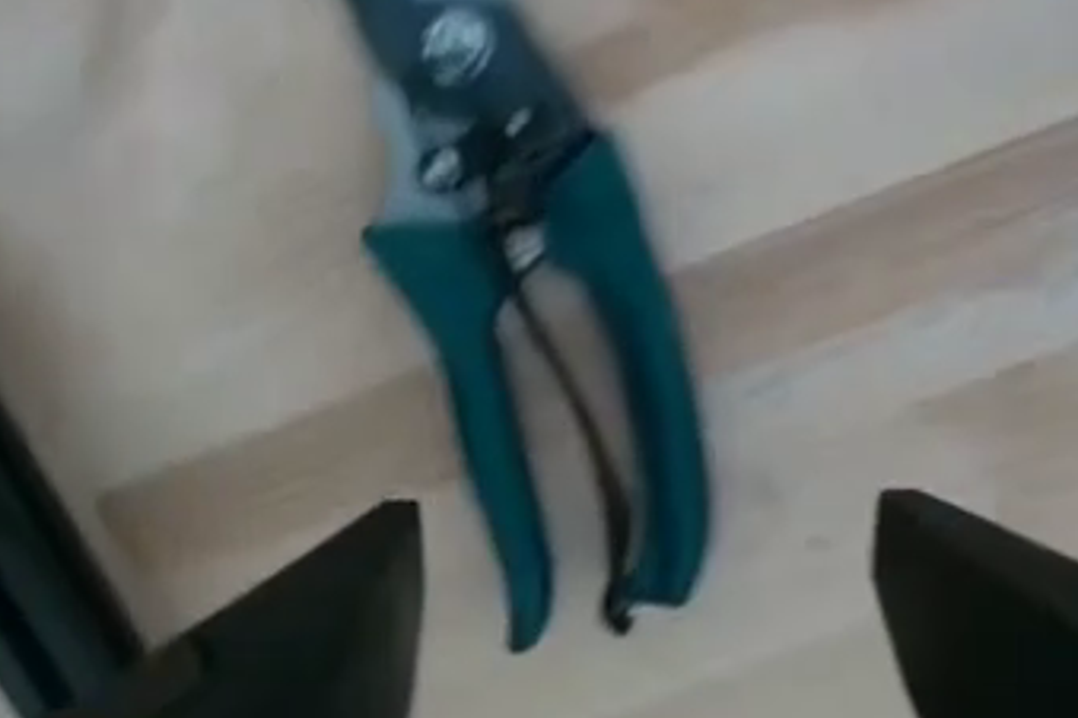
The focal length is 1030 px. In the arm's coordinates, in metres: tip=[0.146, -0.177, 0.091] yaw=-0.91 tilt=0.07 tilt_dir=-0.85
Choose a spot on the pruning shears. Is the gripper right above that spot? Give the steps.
Pruning shears: pixel (481, 382)
Where the gripper would land: (565, 280)
Error right in the picture ≈ -0.017 m
Error up in the picture ≈ -0.020 m
Picture right, in the arm's axes = (cos(yaw), sin(yaw)) = (cos(-0.91), sin(-0.91)) = (0.614, -0.790)
Picture up, in the arm's axes = (-sin(yaw), cos(yaw)) = (0.790, 0.614)
Move = error right * picture right + error up * picture up = -0.017 * (0.614, -0.790) + (-0.020) * (0.790, 0.614) = (-0.026, 0.001) m
Goal = tip + move = (0.146, -0.177) + (-0.026, 0.001) = (0.120, -0.176) m
Distance to move = sqrt((-0.026)^2 + 0.001^2) = 0.026 m
Lined up (within 0.02 m)? 0.026 >= 0.02, so no
